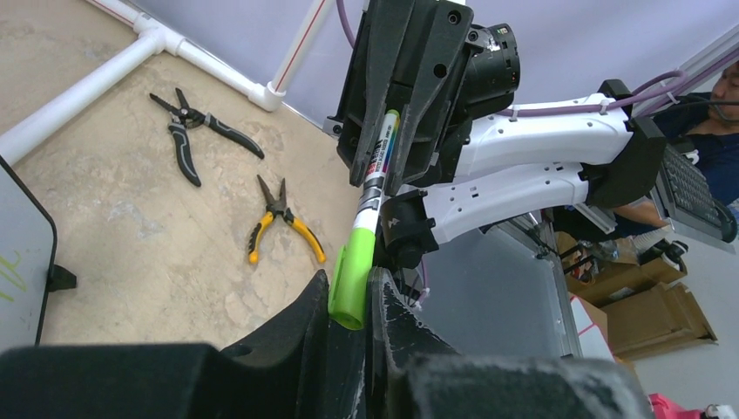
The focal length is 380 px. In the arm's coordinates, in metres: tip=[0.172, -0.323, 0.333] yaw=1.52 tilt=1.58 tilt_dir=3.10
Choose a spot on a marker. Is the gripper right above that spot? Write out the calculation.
Marker: pixel (342, 303)
Where the gripper would land: below the picture
Error right in the picture ≈ -0.018 m
Error up in the picture ≈ -0.031 m (measured in the arm's xy plane; from this camera angle, the point appears above the landing spot)
Picture right, in the arm's axes = (cos(yaw), sin(yaw)) = (cos(1.52), sin(1.52)) = (0.051, 0.999)
Picture up, in the arm's axes = (-sin(yaw), cos(yaw)) = (-0.999, 0.051)
Move = error right · picture right + error up · picture up = -0.018 · (0.051, 0.999) + (-0.031) · (-0.999, 0.051) = (0.030, -0.020) m
Target = tip + move = (0.172, -0.323) + (0.030, -0.020) = (0.202, -0.343) m
Distance to move = √(0.030² + (-0.020)²) = 0.036 m
Lined up (within 0.02 m)? 0.036 ≥ 0.02, so no
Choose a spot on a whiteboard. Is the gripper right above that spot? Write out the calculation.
Whiteboard: pixel (26, 226)
Where the gripper would land: below the picture
Error right in the picture ≈ -0.179 m
Error up in the picture ≈ 0.114 m
Picture right, in the arm's axes = (cos(yaw), sin(yaw)) = (cos(1.52), sin(1.52)) = (0.051, 0.999)
Picture up, in the arm's axes = (-sin(yaw), cos(yaw)) = (-0.999, 0.051)
Move = error right · picture right + error up · picture up = -0.179 · (0.051, 0.999) + 0.114 · (-0.999, 0.051) = (-0.123, -0.173) m
Target = tip + move = (0.172, -0.323) + (-0.123, -0.173) = (0.049, -0.496) m
Distance to move = √((-0.123)² + (-0.173)²) = 0.212 m
Lined up (within 0.02 m)? 0.212 ≥ 0.02, so no
